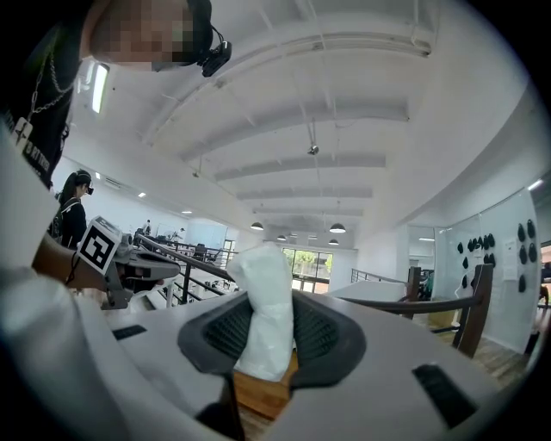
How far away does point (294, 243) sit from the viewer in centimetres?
691.8

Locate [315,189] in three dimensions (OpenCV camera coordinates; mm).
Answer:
(1392, -1136, 4382)

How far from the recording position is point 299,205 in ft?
18.259

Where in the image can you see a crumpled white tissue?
[263,301]

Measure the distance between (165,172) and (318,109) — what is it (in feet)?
14.535

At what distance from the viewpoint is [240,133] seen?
238.4cm

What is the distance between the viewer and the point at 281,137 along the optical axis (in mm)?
2491

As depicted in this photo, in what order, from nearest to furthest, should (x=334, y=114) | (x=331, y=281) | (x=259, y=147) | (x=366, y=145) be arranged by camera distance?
(x=334, y=114), (x=366, y=145), (x=259, y=147), (x=331, y=281)

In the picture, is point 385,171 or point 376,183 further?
point 376,183

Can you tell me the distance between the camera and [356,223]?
5564 millimetres

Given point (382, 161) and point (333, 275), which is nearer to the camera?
point (382, 161)

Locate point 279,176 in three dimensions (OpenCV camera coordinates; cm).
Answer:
(11.2, -146.2, 398.3)

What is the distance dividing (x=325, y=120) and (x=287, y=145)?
1.131m

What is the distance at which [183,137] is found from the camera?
8.120ft

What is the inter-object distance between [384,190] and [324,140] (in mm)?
2012

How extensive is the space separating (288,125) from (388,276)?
3951mm

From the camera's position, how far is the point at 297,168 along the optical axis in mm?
3278

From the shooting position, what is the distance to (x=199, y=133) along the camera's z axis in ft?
7.955
